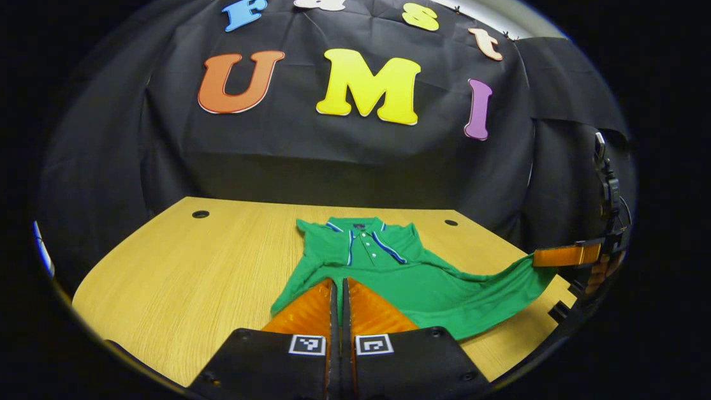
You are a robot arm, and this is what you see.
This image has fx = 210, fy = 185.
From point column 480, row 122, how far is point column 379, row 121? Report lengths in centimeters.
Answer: 42.1 cm
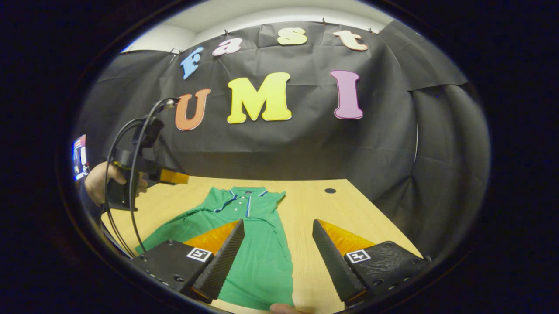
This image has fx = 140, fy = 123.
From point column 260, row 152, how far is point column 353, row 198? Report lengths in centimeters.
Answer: 50.4 cm
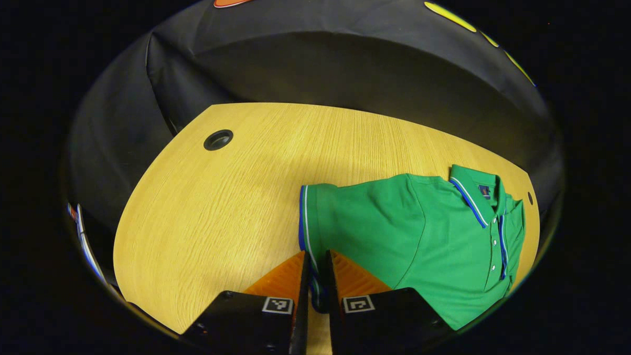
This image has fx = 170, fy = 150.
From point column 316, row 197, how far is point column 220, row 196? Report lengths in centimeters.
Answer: 11.1 cm
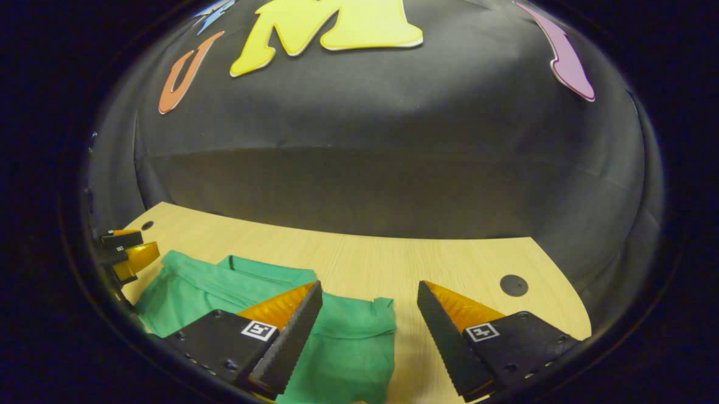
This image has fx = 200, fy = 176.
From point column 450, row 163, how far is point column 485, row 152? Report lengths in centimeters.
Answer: 5.8 cm
